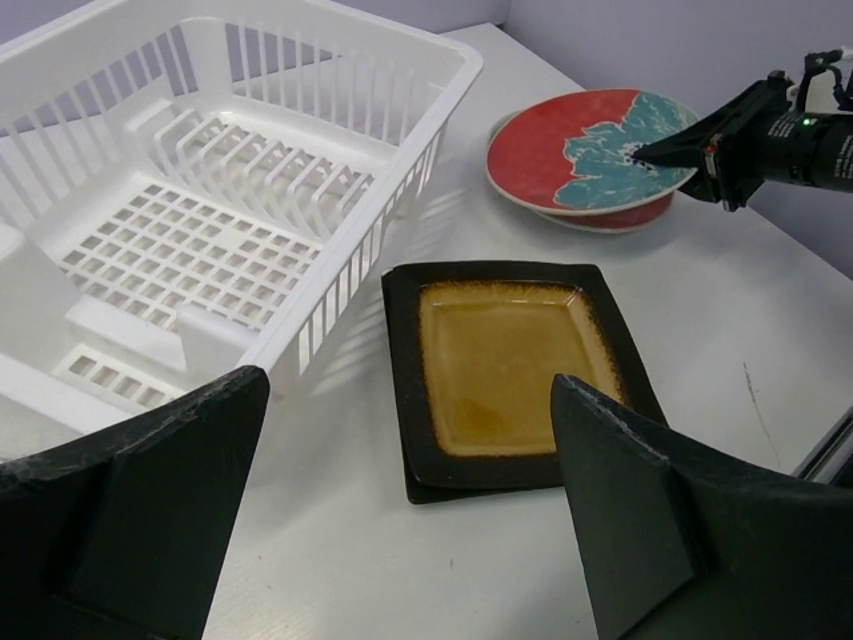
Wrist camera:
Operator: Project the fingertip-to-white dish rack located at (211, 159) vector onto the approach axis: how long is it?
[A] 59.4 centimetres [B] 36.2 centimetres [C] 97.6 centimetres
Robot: B
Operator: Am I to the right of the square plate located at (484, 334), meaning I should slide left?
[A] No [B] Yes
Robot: A
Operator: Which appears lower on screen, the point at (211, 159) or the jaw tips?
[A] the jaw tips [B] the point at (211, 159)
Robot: A
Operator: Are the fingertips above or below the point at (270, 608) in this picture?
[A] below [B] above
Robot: B
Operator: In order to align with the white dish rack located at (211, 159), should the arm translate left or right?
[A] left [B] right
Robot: A
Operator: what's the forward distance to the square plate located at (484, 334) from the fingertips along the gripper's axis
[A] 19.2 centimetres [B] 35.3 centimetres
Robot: A
